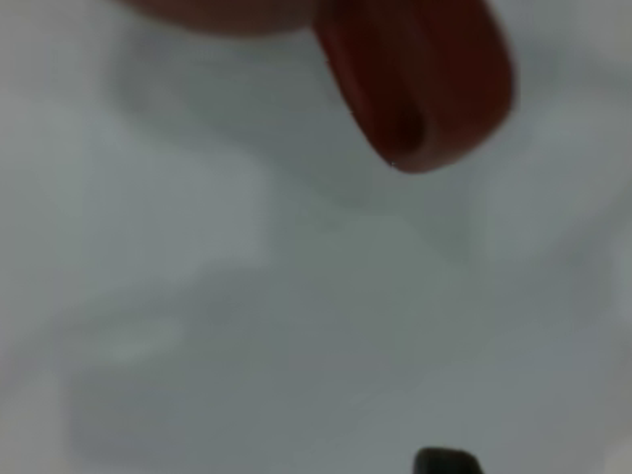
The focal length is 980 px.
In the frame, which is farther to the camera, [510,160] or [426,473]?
[510,160]

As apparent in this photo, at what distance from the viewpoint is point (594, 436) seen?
0.215 meters

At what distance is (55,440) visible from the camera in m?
0.187

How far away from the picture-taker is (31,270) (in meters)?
0.182

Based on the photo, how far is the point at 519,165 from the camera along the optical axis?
20.4 centimetres

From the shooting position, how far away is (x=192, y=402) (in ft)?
0.631

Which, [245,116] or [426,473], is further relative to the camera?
[245,116]

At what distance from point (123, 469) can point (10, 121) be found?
70 millimetres

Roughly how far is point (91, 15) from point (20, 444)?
8.2cm

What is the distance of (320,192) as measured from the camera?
0.637 feet

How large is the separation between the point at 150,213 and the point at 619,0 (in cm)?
10.5

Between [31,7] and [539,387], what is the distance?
128 millimetres

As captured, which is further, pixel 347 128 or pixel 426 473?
pixel 347 128

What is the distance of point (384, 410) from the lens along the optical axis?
0.664 feet

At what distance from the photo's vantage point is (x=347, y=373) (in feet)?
0.655

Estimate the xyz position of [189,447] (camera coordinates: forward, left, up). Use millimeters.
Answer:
(193, 25, -42)

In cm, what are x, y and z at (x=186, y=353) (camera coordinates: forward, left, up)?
(19.1, 2.5, -2.3)

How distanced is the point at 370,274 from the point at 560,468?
0.061 meters

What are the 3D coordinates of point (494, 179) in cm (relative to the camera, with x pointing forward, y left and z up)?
(20.3, -3.6, 1.2)

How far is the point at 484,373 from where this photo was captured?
20.7 centimetres
